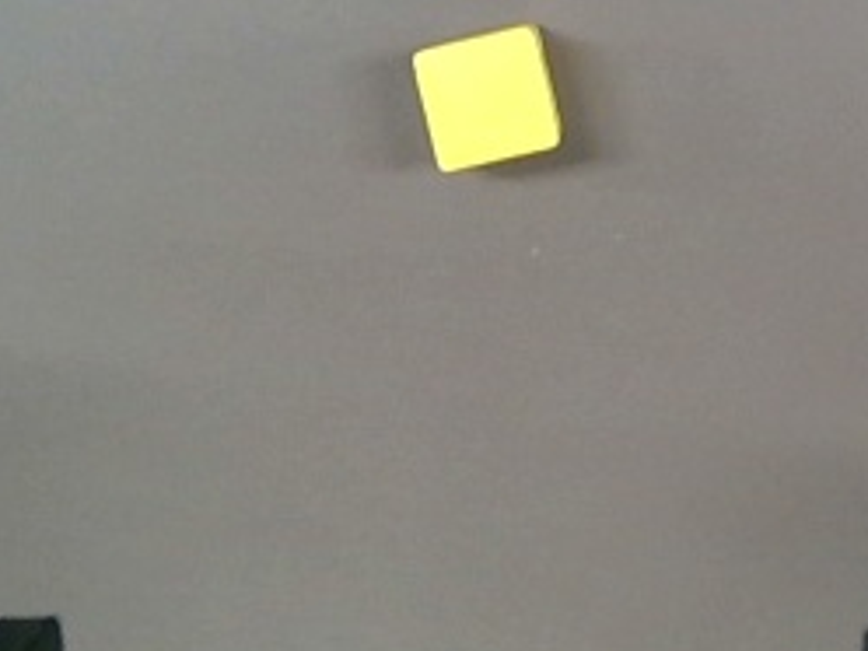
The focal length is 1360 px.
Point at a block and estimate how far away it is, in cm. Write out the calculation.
Location: (488, 99)
Edges: (423, 114), (556, 85)
Size in the image = √((556 − 423)² + (114 − 85)²) = 136 px
Actual size ≈ 5.4 cm
Distance from the camera = focal length × actual size / size in the image = 1360 × 5.4 / 136 = 54.0 cm
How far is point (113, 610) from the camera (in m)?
0.628
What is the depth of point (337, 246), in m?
0.599
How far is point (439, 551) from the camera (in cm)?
61.6
